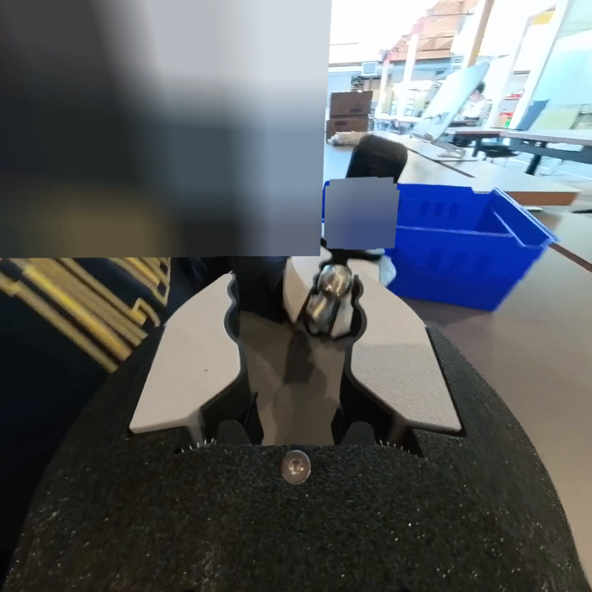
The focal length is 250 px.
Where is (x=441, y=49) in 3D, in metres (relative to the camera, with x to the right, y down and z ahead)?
(2.758, -4.667, 4.702)

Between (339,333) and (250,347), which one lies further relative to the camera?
(250,347)

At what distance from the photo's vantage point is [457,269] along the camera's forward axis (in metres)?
0.285

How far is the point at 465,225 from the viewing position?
43.1 cm

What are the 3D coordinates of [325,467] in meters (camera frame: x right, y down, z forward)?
(0.006, 0.033, 0.048)

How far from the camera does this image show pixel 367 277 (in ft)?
0.388

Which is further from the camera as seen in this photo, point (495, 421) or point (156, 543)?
point (495, 421)

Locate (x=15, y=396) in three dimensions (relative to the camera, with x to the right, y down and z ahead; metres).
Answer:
(-0.122, 0.043, 0.108)

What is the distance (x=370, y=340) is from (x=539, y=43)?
712.9 centimetres

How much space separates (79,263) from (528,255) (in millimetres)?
374

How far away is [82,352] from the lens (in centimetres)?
13.2

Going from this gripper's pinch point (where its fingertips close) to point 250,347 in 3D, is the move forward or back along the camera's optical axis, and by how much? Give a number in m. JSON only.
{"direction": "forward", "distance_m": 0.132}

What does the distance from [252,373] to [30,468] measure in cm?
15.5

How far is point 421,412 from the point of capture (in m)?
0.062

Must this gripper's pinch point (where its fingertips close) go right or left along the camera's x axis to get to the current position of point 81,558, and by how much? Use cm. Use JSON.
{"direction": "left", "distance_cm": 3.2}

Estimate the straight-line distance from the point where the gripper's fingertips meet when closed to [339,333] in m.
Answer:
0.044

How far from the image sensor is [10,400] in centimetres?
10.6

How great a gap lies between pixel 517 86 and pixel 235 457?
7.053 metres

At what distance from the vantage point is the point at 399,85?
16.260ft

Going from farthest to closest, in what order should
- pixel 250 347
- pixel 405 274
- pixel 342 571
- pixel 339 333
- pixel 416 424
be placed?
pixel 405 274
pixel 250 347
pixel 339 333
pixel 416 424
pixel 342 571

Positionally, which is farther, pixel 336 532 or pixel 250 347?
pixel 250 347

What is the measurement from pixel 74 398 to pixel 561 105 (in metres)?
6.673

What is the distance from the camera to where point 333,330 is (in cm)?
14.3

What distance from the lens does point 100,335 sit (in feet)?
0.460

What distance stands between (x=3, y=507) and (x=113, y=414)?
107 mm

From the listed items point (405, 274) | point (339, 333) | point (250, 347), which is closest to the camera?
point (339, 333)

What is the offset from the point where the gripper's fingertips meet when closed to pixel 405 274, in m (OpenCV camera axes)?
(0.139, -0.016, 0.171)
